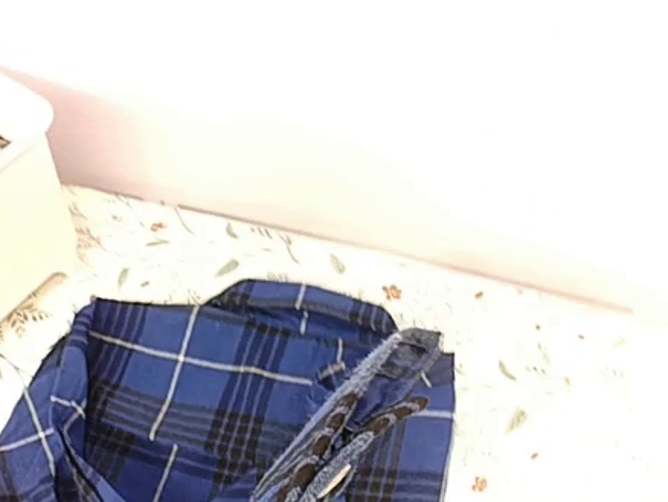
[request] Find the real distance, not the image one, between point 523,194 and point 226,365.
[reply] Roughly 0.273 m
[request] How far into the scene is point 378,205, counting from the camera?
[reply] Roughly 0.458 m
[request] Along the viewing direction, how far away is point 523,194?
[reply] Roughly 0.405 m
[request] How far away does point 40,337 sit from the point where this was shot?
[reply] Roughly 0.408 m
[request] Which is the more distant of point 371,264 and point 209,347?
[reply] Point 371,264
